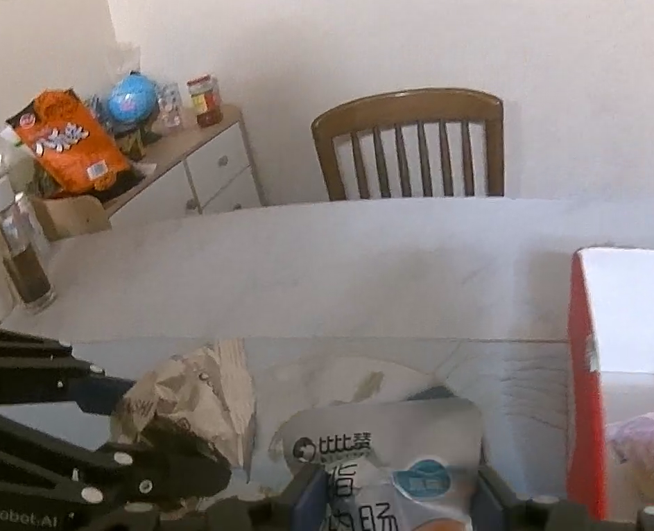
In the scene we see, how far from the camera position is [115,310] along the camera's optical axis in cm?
62.2

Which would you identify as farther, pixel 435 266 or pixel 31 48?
pixel 31 48

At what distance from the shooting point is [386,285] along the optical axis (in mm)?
526

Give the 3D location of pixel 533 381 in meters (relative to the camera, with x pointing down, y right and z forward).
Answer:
(0.087, 0.158, 0.366)

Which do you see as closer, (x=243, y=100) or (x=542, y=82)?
(x=542, y=82)

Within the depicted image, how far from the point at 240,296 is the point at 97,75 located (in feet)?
3.604

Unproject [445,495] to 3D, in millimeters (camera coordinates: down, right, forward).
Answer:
(60, 31, 124)

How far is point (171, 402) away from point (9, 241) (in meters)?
0.622

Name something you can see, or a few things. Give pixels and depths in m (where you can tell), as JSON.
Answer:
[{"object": "side cabinet", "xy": [182, 174], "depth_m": 1.141}, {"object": "clear bottle", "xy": [19, 249]}, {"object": "box", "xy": [586, 382]}, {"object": "white-and-blue sausage pouch", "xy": [391, 506], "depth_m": 0.126}]

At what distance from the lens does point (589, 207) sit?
0.590 metres

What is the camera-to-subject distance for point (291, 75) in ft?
4.261

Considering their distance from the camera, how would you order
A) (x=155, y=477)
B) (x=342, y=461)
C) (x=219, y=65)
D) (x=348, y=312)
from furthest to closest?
(x=219, y=65)
(x=348, y=312)
(x=155, y=477)
(x=342, y=461)

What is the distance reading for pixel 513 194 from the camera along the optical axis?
128.5 centimetres

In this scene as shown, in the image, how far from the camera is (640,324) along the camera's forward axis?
0.320 metres

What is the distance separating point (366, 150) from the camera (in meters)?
1.293

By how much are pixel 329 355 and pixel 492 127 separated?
2.937 ft

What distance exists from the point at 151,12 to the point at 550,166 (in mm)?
1169

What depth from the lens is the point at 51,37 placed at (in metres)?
1.121
